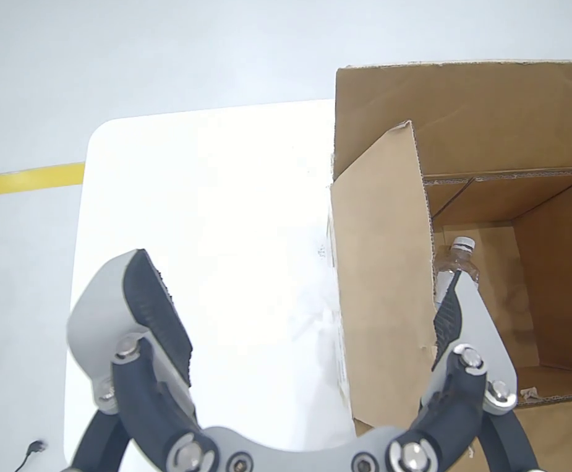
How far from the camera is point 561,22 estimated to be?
4.348 ft

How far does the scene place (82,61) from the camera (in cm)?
142.6

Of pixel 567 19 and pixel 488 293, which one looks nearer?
pixel 488 293

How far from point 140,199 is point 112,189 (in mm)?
55

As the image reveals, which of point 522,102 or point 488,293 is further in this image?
point 488,293

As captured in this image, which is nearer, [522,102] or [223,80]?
[522,102]

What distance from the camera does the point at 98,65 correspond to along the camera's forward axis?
1.412 m

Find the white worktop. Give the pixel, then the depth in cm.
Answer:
[200,208], 49.7 cm

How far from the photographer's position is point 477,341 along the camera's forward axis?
0.283ft

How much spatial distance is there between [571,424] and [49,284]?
1486 millimetres

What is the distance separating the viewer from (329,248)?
1.532ft

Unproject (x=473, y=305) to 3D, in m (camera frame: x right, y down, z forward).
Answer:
(0.067, 0.024, 0.098)

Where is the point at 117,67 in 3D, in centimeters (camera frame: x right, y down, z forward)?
(-76.8, -76.4, 139.9)

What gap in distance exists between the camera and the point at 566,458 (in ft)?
0.658

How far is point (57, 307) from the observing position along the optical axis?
1.110 metres

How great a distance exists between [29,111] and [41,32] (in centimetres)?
49.4

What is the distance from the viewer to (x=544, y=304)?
1.220 ft

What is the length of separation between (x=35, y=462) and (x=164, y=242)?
3.645 feet

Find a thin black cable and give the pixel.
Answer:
(36, 447)
